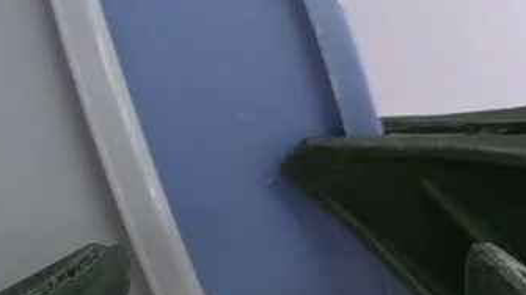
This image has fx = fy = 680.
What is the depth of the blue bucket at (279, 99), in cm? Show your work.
Real size: about 6.2 cm
Edge pixels: (148, 143), (361, 72)
Size in pixels = sqrt((361 - 148)^2 + (143 - 72)^2) = 225 px
Depth = focal length * real size / size in pixels = 680 * 6.2 / 225 = 18.7 cm
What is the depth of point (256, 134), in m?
0.191
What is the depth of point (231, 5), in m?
0.191
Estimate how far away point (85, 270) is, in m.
0.121
